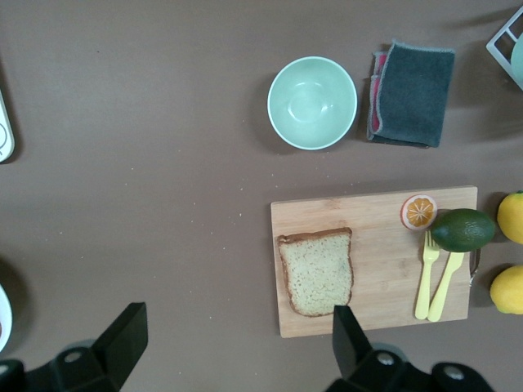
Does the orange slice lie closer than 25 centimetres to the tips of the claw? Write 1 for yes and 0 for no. 0
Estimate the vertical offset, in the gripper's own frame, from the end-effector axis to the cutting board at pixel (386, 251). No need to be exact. down: 7 centimetres
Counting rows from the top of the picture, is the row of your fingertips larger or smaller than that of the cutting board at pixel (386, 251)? larger
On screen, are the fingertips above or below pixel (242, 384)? above
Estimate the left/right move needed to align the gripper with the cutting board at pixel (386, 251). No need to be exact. right: 21 centimetres
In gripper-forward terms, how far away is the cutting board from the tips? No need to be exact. 34 centimetres
